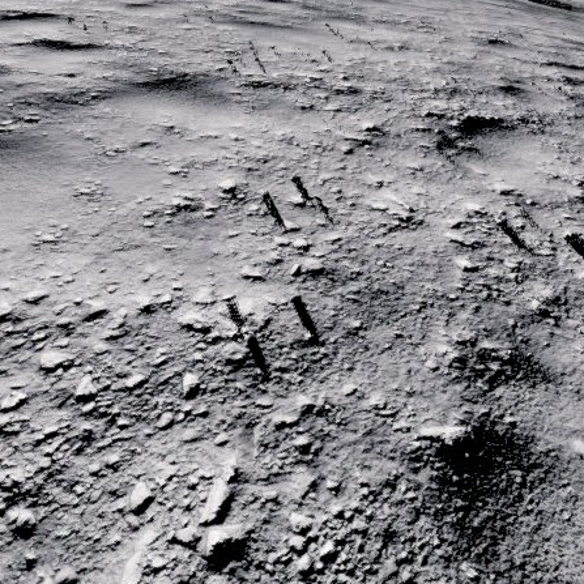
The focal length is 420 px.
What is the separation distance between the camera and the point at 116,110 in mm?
2545

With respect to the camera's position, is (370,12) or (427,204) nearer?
(427,204)

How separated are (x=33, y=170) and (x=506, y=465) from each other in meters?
2.17

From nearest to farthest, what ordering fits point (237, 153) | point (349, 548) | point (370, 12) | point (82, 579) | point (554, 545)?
1. point (82, 579)
2. point (349, 548)
3. point (554, 545)
4. point (237, 153)
5. point (370, 12)

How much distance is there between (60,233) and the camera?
1.56 metres

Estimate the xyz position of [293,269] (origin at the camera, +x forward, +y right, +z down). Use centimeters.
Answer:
(160, 0, -8)

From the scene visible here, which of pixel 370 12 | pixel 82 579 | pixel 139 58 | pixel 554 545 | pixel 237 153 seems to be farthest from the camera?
pixel 370 12

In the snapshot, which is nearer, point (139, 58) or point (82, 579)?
point (82, 579)

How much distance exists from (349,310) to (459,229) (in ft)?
2.81

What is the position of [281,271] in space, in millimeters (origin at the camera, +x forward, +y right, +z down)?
(1582, -45, -74)

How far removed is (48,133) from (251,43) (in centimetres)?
254

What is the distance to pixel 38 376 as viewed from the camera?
1073 millimetres

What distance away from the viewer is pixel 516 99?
3.88m

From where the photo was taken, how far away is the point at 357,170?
2346 millimetres

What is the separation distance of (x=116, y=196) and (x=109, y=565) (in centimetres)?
147

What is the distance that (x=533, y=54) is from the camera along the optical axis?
19.7 feet

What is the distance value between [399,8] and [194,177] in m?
7.44

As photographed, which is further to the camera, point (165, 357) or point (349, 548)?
point (165, 357)

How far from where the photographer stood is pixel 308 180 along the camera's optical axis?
2.18 meters

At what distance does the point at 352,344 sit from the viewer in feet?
4.42

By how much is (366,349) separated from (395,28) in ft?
20.2

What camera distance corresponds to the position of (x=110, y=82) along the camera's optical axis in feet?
9.46

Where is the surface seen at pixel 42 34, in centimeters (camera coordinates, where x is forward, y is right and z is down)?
(355, -214, -218)
